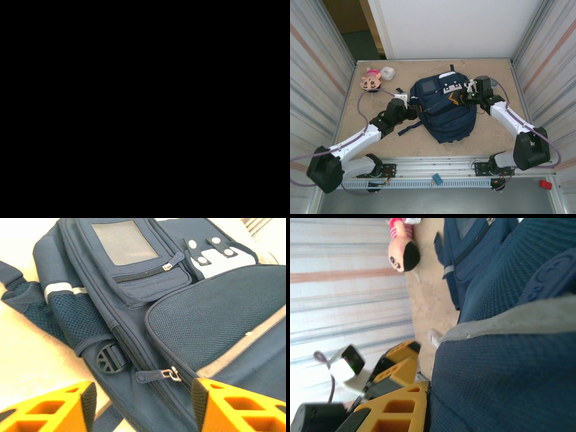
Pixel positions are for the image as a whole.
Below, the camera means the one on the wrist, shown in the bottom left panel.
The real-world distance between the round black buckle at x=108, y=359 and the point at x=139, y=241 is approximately 18.9 cm.
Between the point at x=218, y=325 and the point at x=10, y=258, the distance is 28.5 cm.
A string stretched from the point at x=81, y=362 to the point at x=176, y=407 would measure 12.8 cm.
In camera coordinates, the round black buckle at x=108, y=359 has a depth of 18.5 cm.
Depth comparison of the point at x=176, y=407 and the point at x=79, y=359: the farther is the point at x=79, y=359.
